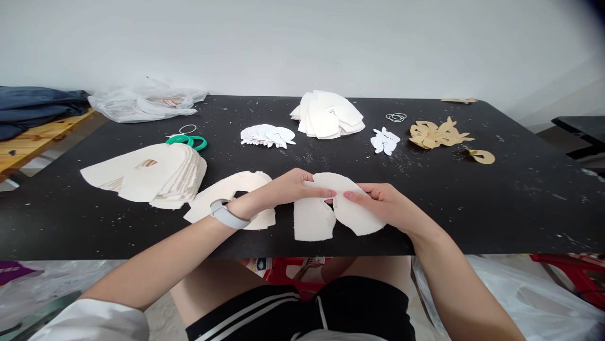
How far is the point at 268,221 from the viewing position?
0.249 m

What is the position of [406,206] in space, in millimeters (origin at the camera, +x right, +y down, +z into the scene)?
(136, 65, 197)

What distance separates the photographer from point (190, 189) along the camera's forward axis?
26.0cm

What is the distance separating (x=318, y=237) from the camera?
0.236 m

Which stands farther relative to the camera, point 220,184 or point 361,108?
point 361,108

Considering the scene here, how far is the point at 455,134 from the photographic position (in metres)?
0.412

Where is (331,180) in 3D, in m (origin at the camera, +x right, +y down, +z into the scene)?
(0.045, 0.023, 0.242)

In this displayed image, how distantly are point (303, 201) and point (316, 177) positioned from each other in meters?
0.060

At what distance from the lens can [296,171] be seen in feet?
0.797

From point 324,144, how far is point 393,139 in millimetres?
188

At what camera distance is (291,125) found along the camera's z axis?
417 millimetres

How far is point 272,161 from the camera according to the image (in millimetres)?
336

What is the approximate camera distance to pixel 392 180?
1.026 feet

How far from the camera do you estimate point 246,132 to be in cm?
38.1

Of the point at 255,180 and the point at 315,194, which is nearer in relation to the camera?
the point at 315,194

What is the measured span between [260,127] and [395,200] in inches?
13.85

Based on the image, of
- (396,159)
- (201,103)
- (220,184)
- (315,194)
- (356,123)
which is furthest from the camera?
(201,103)

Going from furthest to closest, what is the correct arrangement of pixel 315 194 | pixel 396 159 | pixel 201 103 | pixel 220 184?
pixel 201 103 > pixel 396 159 > pixel 220 184 > pixel 315 194

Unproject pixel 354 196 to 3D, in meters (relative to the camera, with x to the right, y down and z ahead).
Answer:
(0.077, 0.054, 0.224)

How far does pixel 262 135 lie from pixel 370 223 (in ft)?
1.064

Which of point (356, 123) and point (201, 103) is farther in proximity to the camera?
point (201, 103)

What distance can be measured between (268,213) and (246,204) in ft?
0.246

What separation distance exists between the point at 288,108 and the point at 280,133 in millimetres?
172
